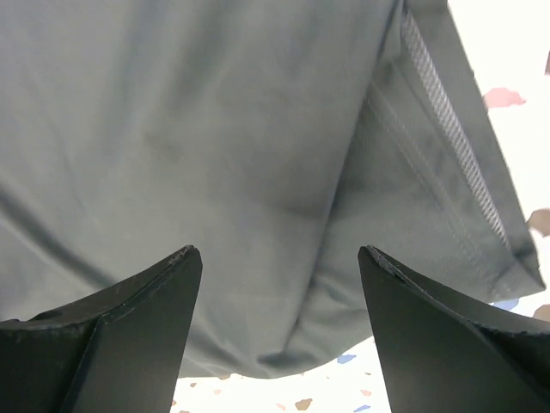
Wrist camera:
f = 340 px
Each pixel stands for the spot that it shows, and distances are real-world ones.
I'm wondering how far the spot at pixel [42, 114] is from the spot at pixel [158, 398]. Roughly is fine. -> about 17 cm
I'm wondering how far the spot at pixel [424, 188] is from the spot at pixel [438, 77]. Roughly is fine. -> about 5 cm
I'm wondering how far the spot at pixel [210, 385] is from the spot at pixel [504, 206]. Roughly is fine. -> about 25 cm
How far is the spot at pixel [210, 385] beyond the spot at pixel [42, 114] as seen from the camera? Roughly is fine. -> about 9 cm
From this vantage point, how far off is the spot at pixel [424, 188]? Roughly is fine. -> about 17 cm
